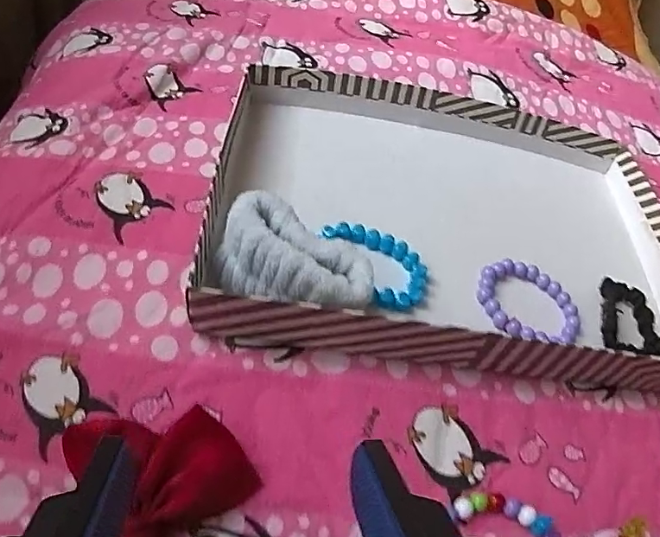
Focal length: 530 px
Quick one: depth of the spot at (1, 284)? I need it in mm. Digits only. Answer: 254
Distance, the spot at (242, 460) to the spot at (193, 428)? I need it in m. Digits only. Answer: 0.025
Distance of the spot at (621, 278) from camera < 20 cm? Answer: no
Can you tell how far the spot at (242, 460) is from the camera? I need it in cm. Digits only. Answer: 21.4
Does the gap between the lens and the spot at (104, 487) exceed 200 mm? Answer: no
